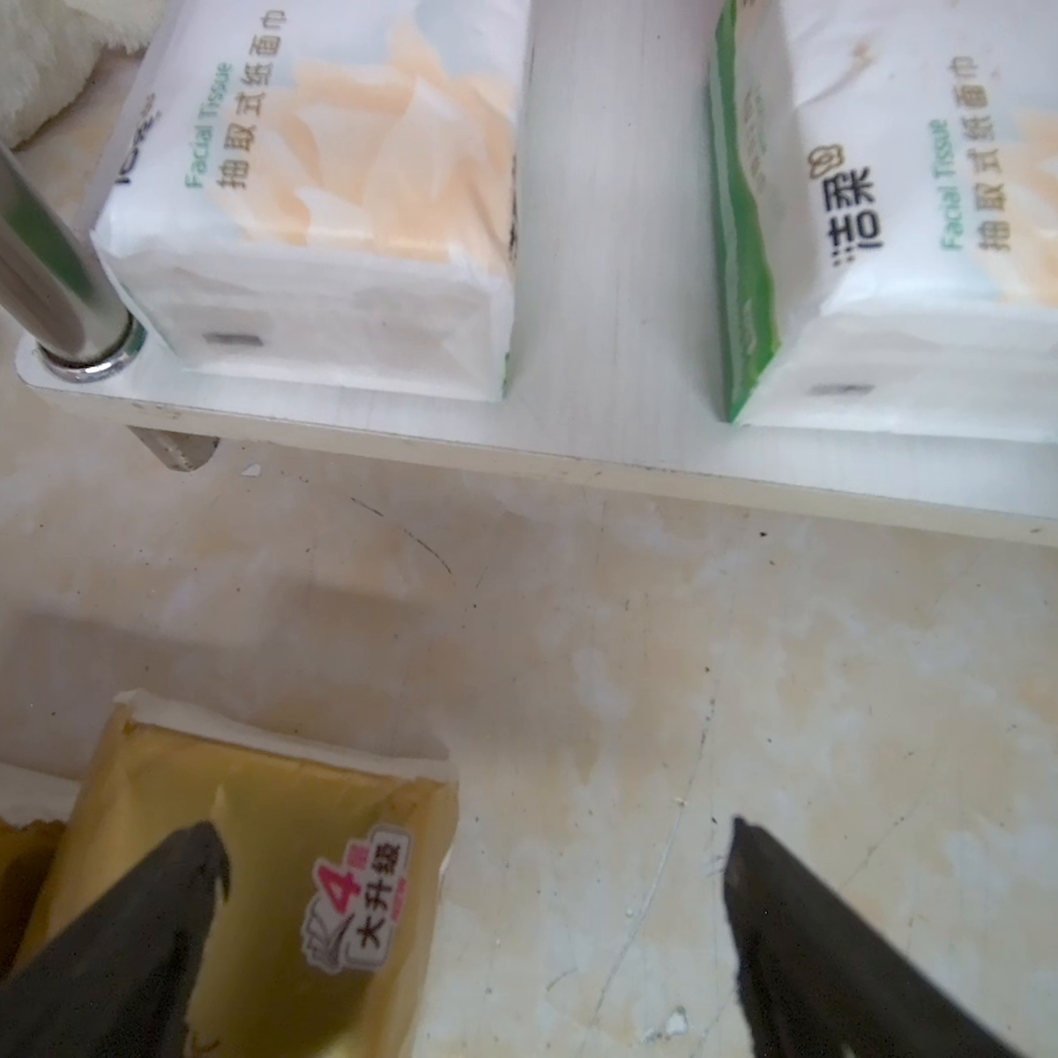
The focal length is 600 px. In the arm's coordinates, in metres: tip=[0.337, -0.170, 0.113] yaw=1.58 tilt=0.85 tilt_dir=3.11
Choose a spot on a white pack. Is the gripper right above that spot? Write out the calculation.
White pack: at (305, 233)
Where the gripper would land: (452, 816)
Gap right in the image ≈ -0.032 m
Gap up in the image ≈ 0.107 m
Image right, in the arm's axes = (cos(yaw), sin(yaw)) = (cos(1.58), sin(1.58)) = (-0.009, 1.000)
Image up, in the arm's axes = (-sin(yaw), cos(yaw)) = (-1.000, -0.009)
Move = gap right * image right + gap up * image up = -0.032 * (-0.009, 1.000) + 0.107 * (-1.000, -0.009) = (-0.107, -0.033) m
New position = tip + move = (0.337, -0.170) + (-0.107, -0.033) = (0.230, -0.203) m
Length of the move = sqrt((-0.107)^2 + (-0.033)^2) = 0.112 m
Lined up (within 0.02 m)? 0.112 >= 0.02, so no
